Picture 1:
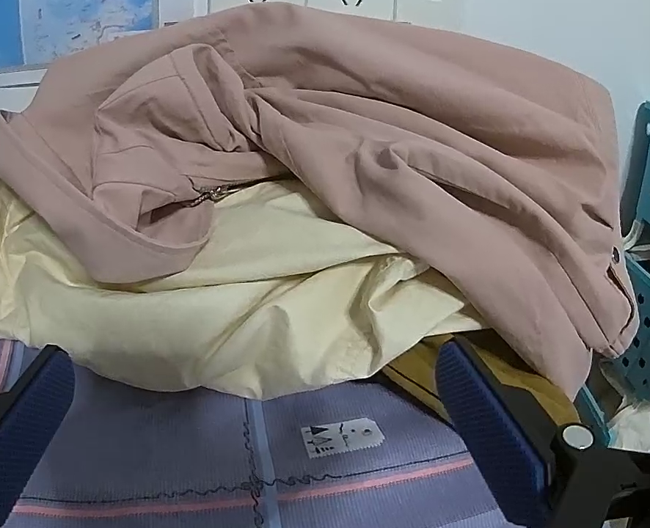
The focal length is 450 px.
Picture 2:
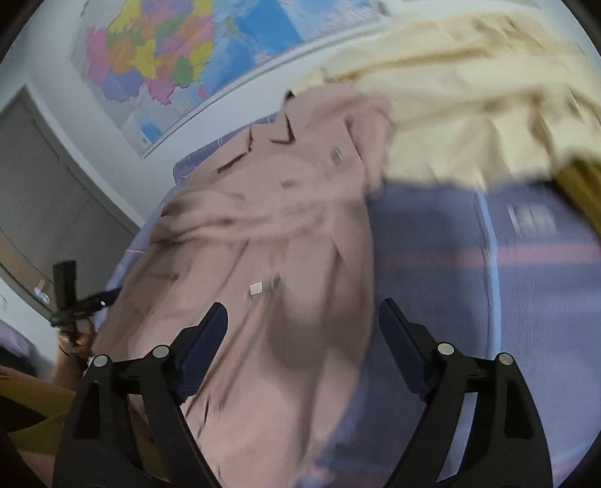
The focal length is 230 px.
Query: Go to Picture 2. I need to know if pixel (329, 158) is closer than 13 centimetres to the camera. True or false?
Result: False.
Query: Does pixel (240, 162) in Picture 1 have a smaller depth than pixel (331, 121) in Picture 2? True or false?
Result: False.
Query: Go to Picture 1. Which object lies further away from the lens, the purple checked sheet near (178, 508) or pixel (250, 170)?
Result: pixel (250, 170)
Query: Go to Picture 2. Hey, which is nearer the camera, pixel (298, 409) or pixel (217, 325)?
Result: pixel (217, 325)
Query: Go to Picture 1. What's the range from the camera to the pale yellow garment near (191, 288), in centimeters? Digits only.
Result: 23.6
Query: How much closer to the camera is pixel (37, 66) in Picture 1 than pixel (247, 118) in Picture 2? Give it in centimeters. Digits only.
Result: 12.2
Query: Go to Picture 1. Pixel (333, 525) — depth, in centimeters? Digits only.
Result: 20.3
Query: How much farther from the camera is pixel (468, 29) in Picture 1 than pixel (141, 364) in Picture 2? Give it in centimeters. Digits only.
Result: 32.6
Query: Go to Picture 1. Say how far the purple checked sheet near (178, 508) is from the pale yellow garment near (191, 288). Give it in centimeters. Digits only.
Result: 11.9
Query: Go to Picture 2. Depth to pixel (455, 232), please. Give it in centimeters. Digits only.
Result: 14.8
